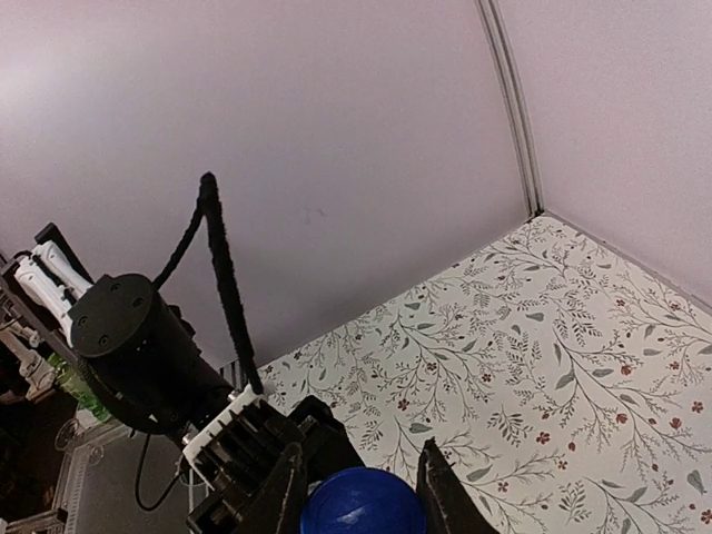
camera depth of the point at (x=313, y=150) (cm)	62
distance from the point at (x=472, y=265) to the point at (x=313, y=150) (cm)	37
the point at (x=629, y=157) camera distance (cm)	48
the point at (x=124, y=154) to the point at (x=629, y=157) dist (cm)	81
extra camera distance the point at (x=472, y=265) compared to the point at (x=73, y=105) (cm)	26
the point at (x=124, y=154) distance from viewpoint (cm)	52
